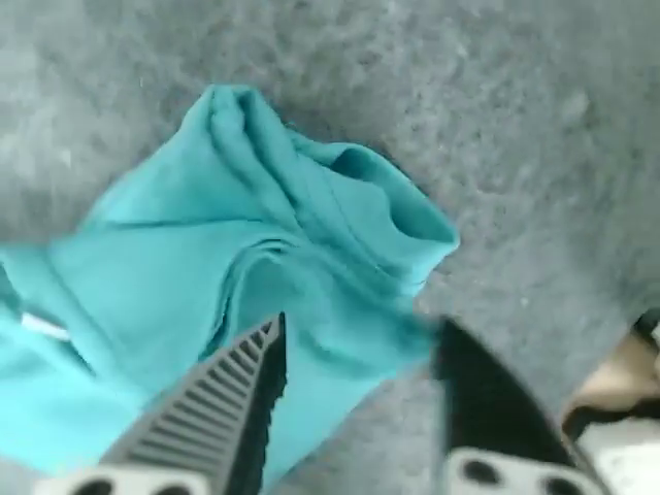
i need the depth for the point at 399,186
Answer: Around 0.147 meters
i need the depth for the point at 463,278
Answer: Around 0.164 meters
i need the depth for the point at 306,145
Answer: Around 0.140 meters
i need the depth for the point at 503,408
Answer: Around 0.090 meters
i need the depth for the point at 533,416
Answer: Around 0.088 meters
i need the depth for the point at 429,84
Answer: Around 0.134 meters
